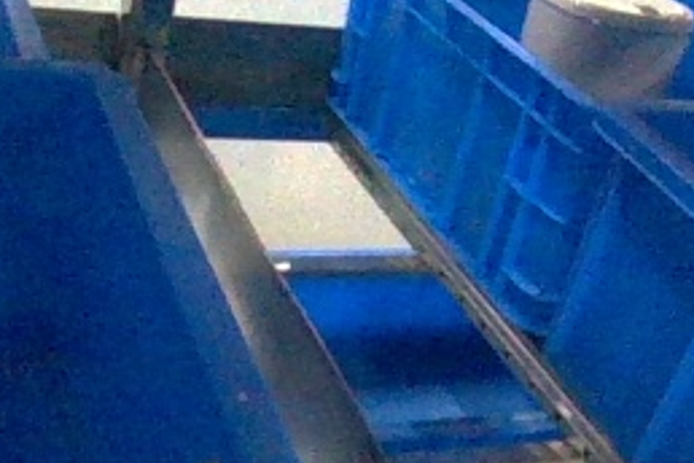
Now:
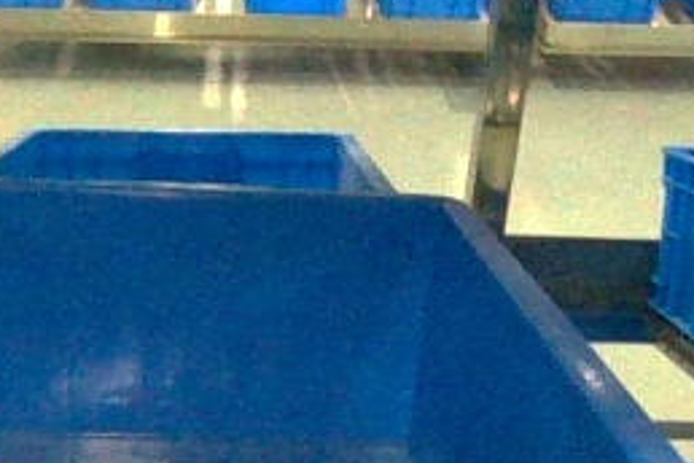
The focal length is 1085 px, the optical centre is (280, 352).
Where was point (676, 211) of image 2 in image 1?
[364, 4]
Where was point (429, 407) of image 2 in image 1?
[78, 342]
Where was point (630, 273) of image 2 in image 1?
[309, 61]
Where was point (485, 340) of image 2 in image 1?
[146, 330]
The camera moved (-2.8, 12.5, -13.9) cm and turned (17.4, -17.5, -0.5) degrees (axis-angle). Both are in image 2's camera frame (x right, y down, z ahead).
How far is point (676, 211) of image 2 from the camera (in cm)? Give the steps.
Match in image 1: (364, 4)
Lens distortion: small
Without the rotation = (364, 4) rotated by (-17.4, 17.5, 0.5) degrees = (707, 337)
Shift in y = 337 - 211 = 126 px
Pixels from centre = 337 - 352 = -15 px
Depth = (focal length × move down - pixels from centre × move ahead) / shift = (1085 × 12.5 - (-15) × (-13.9)) / 126 = (13562.5 - 208.5) / 126 = 13354 / 126 = 106.0 cm
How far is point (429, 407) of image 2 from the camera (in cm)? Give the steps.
Match in image 1: (78, 342)
Lens distortion: small
Without the rotation = (78, 342) rotated by (-17.4, 17.5, 0.5) degrees = (412, 682)
Shift in y = 682 - 407 = 275 px
Pixels from centre = 682 - 352 = 330 px
Depth = (focal length × move down - pixels from centre × move ahead) / shift = (1085 × 12.5 - 330 × (-13.9)) / 275 = (13562.5 - (-4587)) / 275 = 18149.5 / 275 = 66.0 cm
